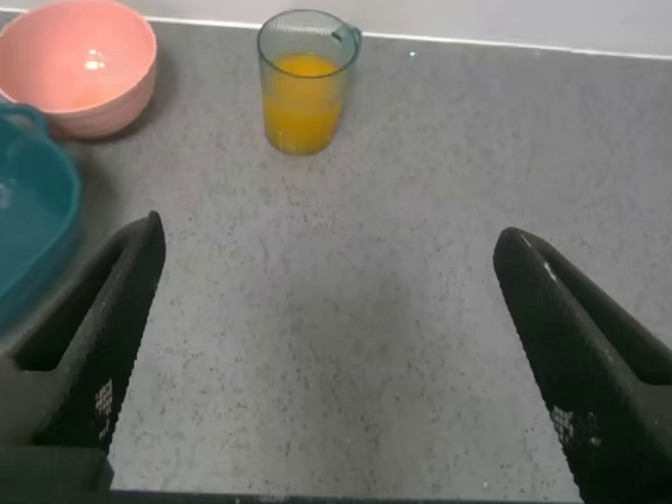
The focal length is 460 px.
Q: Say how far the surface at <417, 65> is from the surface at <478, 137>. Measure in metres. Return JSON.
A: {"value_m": 0.118}
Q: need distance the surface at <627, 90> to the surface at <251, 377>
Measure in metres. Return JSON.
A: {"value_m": 0.536}
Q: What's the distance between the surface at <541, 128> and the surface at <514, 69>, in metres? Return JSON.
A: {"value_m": 0.090}
